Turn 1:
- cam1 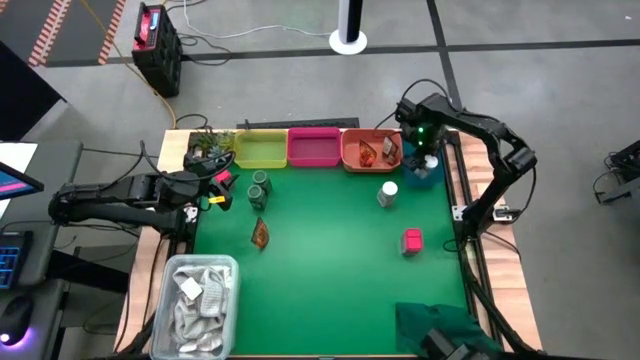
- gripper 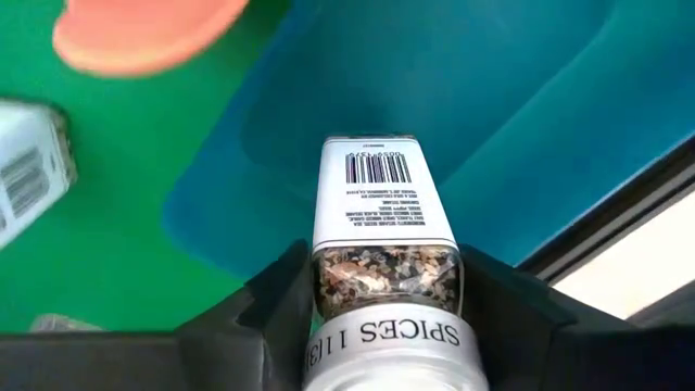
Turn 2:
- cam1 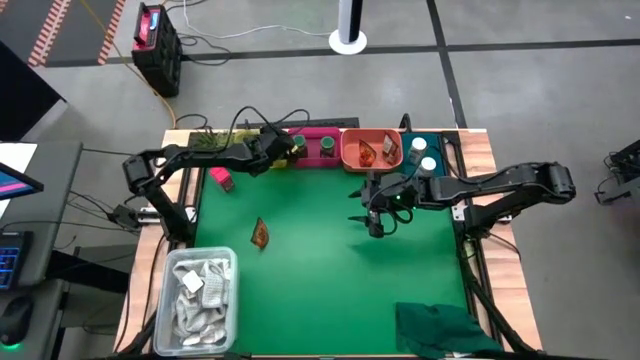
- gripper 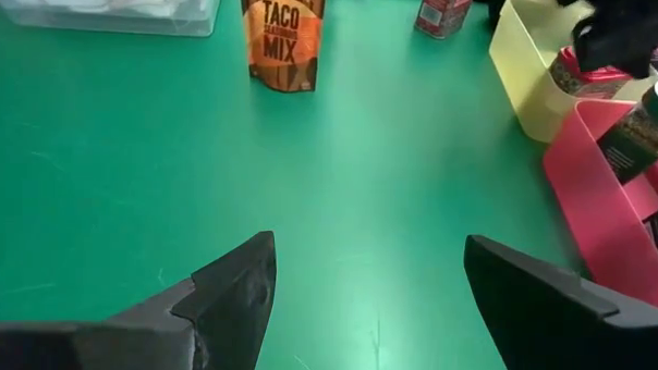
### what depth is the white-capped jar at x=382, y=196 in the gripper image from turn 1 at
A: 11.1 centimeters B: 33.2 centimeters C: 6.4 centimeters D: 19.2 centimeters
A

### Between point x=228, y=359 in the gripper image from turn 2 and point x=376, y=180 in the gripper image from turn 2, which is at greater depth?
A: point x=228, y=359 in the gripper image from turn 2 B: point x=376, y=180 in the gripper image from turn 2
B

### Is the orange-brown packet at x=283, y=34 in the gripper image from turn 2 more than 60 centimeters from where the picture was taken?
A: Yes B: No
B

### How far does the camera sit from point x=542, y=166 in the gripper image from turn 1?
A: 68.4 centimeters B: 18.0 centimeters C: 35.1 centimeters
B

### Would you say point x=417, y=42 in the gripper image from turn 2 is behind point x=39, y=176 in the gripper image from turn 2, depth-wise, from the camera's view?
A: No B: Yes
B

